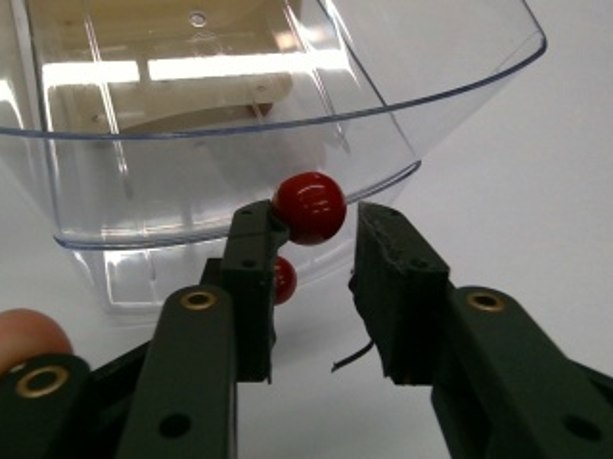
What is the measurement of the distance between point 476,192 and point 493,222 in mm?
23

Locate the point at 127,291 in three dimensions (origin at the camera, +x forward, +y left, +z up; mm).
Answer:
(171, 76, -27)

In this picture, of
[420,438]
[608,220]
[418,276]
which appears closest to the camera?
[418,276]

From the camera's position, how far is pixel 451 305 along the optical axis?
7.4 centimetres

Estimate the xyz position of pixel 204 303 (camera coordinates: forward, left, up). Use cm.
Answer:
(7.3, 1.8, -1.3)

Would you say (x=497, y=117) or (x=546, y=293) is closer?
(x=546, y=293)

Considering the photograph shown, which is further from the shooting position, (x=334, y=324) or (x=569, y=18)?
(x=569, y=18)

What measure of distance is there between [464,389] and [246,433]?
0.097 m

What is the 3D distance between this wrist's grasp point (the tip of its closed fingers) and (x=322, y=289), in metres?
0.074

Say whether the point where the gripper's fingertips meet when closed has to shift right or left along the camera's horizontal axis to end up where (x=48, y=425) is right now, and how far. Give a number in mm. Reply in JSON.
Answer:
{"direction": "left", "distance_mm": 31}

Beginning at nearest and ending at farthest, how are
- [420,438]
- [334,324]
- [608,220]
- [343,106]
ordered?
[420,438], [334,324], [608,220], [343,106]

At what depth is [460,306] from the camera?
0.072m

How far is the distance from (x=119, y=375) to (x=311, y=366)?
10.5 cm

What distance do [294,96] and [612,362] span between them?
0.713ft

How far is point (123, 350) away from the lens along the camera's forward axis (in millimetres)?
155

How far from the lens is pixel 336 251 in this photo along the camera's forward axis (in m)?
0.200

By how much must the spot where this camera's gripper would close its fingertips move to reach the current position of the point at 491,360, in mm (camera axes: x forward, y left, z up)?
(-54, -25, -11)

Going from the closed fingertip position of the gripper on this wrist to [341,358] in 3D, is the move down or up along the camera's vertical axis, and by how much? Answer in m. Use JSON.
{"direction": "down", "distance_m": 0.043}

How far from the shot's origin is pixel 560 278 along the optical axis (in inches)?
8.13

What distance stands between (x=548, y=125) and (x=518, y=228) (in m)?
0.112

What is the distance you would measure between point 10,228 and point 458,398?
0.201 metres

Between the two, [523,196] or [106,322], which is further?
[523,196]

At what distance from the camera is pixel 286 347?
0.165 meters

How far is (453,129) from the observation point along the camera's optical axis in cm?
27.3

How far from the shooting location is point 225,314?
0.068 meters

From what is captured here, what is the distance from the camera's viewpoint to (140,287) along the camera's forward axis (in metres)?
0.173

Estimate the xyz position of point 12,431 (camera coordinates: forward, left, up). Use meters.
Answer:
(0.046, 0.035, -0.024)
